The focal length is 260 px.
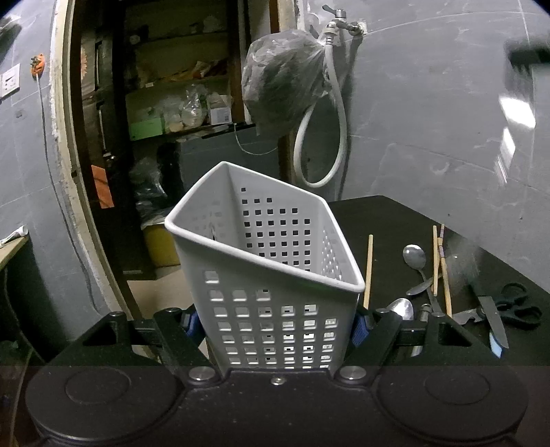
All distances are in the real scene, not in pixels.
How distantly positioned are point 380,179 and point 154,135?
156.5 centimetres

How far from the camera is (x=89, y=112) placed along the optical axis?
40.82 inches

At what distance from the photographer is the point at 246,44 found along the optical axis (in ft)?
4.71

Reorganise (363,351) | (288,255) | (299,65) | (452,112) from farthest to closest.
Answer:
(299,65)
(452,112)
(288,255)
(363,351)

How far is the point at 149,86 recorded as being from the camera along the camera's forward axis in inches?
56.58

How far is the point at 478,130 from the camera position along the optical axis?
0.32 meters

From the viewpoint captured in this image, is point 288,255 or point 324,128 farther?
point 324,128

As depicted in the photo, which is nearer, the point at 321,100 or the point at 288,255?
the point at 288,255

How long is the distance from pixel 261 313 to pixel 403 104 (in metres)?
0.57

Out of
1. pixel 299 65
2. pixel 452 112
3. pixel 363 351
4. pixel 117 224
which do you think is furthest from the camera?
pixel 117 224

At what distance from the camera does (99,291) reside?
0.72 meters

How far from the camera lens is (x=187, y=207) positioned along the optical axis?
0.388 feet

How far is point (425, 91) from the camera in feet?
1.31

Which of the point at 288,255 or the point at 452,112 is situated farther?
the point at 452,112

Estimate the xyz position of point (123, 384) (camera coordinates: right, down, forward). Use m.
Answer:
(-0.039, 0.037, 0.048)

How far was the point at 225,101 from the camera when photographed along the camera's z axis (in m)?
1.70

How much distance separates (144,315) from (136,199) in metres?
0.71

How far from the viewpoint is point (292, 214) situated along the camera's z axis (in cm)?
19.9

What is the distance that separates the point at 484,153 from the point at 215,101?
1812 mm

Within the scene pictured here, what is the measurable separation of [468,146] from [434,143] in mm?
86

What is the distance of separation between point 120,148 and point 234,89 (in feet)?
3.02

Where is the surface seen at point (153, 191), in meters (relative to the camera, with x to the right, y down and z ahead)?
(-0.796, -0.295, 1.489)

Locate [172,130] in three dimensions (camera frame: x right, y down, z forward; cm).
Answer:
(-76.4, -77.5, 163.1)
